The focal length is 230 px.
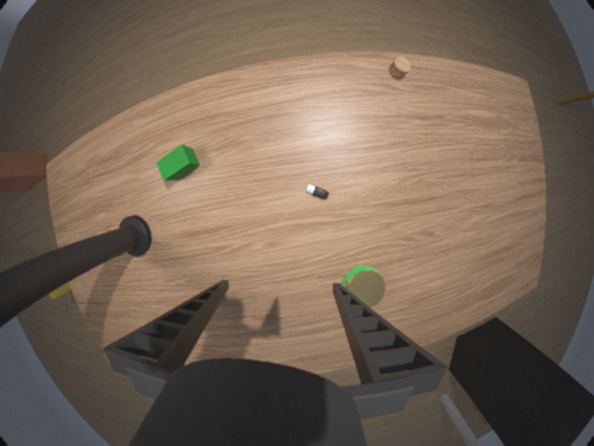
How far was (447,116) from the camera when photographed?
1.247ft

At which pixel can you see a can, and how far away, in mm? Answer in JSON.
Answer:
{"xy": [366, 285], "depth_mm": 400}

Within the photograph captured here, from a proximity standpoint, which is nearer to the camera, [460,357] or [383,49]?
[383,49]

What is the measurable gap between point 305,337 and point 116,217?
513mm

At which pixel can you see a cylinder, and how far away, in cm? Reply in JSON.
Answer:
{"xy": [399, 67], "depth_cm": 33.4}

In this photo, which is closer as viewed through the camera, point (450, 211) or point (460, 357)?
point (450, 211)

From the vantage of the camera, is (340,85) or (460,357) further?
(460,357)

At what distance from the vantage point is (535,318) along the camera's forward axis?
1215 mm

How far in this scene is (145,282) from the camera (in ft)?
1.429

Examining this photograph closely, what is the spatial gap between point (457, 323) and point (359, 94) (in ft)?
2.007

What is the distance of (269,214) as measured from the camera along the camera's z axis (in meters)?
0.412

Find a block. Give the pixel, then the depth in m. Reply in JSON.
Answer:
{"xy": [178, 163], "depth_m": 0.348}

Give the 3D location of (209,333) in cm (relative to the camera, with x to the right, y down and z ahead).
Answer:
(-20.3, 25.7, 45.6)

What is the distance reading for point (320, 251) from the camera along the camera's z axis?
0.425 metres

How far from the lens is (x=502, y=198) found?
40.9 centimetres

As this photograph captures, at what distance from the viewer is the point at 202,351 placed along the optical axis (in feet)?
1.529

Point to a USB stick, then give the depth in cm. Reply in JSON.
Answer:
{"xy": [318, 192], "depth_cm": 39.8}

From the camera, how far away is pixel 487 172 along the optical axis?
0.399 m

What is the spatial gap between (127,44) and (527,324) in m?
3.978

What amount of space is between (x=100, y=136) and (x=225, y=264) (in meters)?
0.450

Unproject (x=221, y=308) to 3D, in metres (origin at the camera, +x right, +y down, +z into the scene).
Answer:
(-0.163, 0.183, 0.444)
